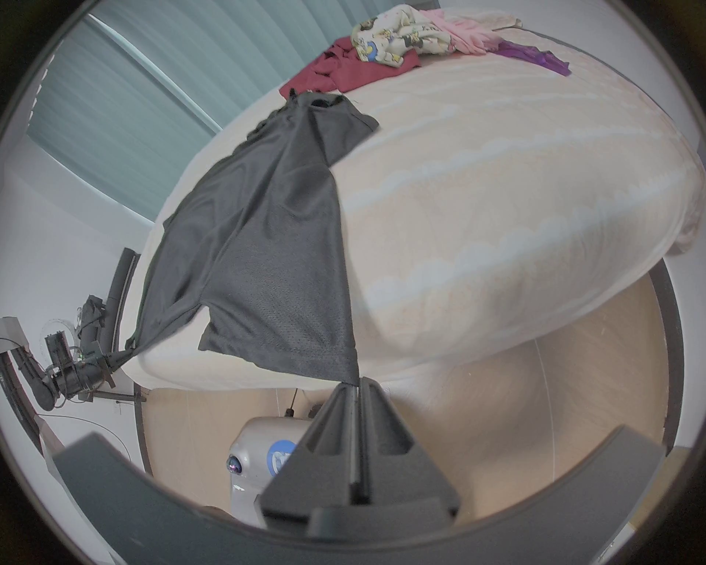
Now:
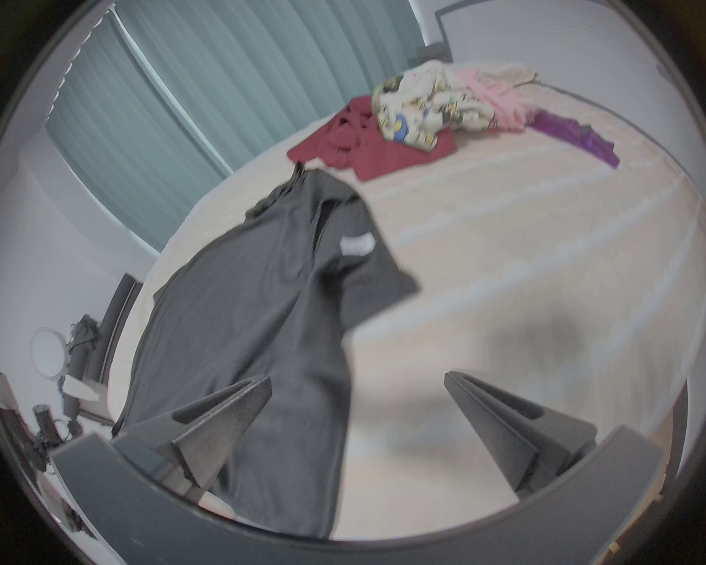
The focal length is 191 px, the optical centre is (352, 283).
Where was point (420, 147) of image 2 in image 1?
[389, 64]
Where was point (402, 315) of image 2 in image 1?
[368, 140]
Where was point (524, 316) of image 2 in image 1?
[453, 125]
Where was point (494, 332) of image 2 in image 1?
[430, 133]
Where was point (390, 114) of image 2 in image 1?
[364, 43]
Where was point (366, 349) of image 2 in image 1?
[343, 160]
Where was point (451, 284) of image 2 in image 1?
[402, 121]
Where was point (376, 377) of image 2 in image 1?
[350, 169]
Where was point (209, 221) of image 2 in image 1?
[208, 164]
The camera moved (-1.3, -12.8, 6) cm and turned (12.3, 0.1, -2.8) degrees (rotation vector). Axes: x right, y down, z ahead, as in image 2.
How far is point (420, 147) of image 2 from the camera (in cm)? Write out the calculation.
Match in image 1: (389, 64)
Lens distortion: too large to triangulate
Depth ≈ 21.1 cm
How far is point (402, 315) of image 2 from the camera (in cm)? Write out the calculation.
Match in image 1: (368, 140)
Lens distortion: too large to triangulate
Depth ≈ 13.2 cm
